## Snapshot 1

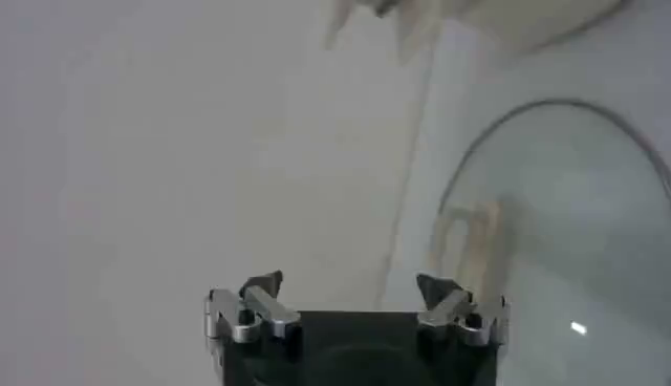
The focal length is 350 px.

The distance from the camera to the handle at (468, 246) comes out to 0.356 m.
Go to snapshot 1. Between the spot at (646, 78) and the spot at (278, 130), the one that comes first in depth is the spot at (646, 78).
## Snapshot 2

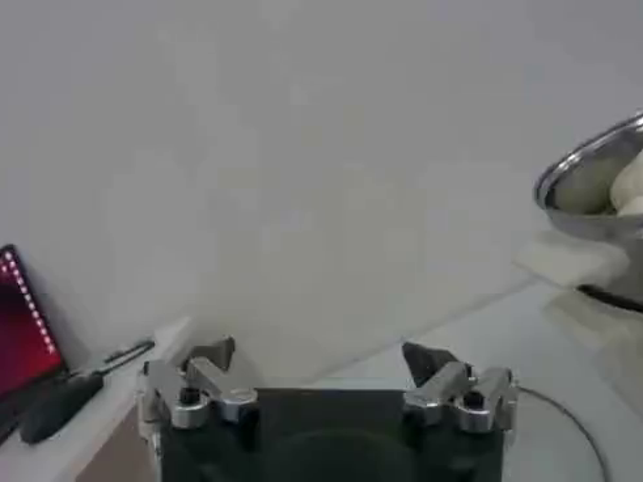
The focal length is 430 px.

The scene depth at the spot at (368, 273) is 0.707 m.
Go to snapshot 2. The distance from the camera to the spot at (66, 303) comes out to 0.748 m.
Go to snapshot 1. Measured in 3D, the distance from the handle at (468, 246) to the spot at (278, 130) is 0.342 m.
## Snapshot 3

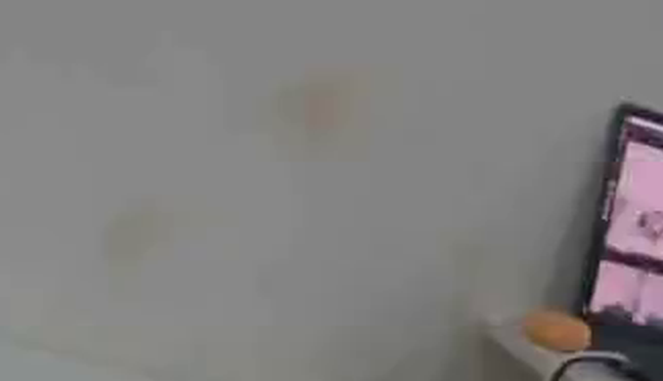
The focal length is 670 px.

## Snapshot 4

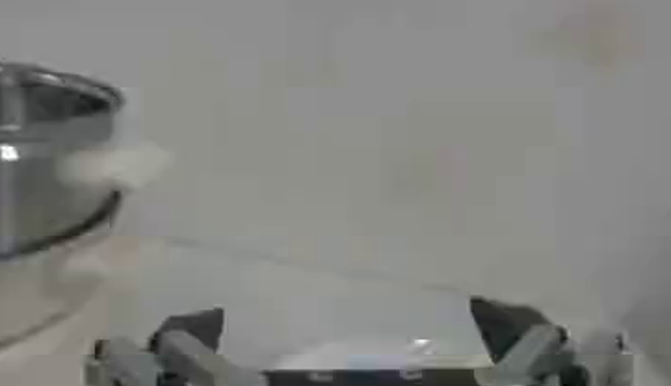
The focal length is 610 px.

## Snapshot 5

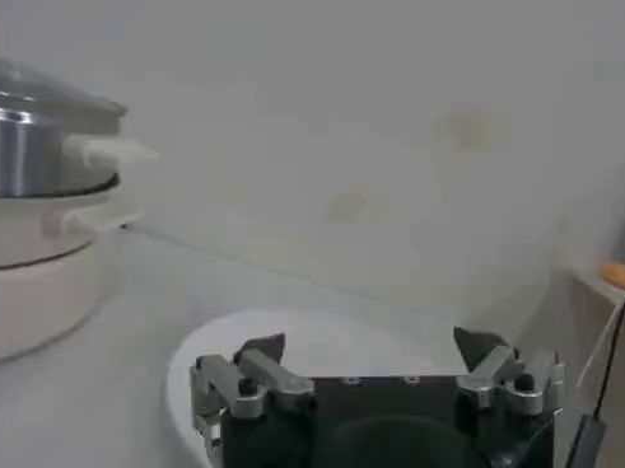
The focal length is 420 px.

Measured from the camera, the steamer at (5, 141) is 0.309 m away.
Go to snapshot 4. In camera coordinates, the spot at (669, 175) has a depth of 0.556 m.
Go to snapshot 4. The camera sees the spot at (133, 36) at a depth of 0.583 m.
